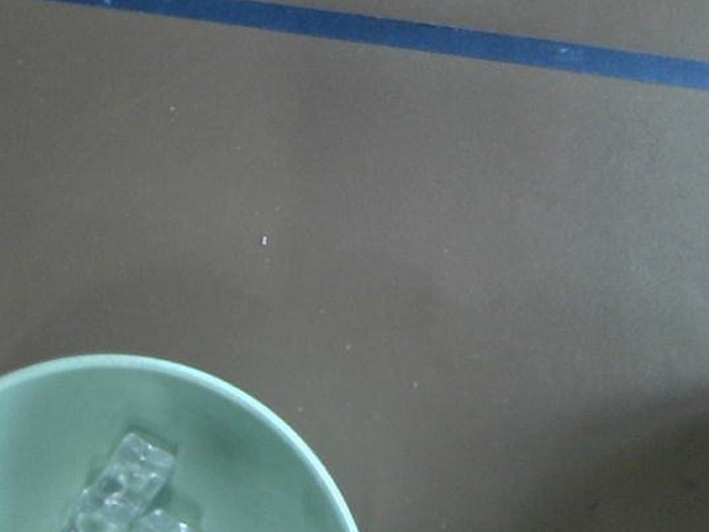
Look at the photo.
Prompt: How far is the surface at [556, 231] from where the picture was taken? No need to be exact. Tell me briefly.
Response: The surface at [556, 231] lies at roughly 21 cm from the camera.

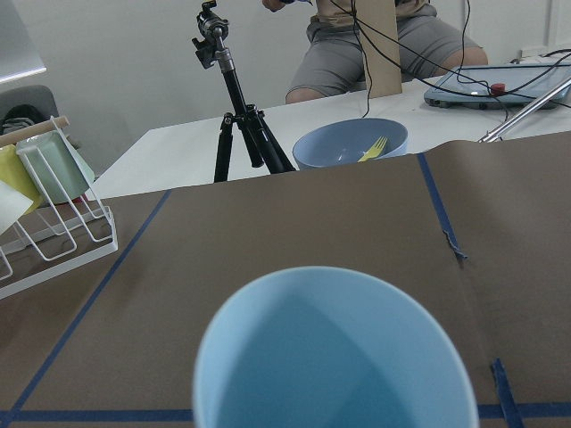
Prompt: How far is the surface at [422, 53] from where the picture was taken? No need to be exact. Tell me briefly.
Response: The surface at [422, 53] lies at roughly 128 cm from the camera.

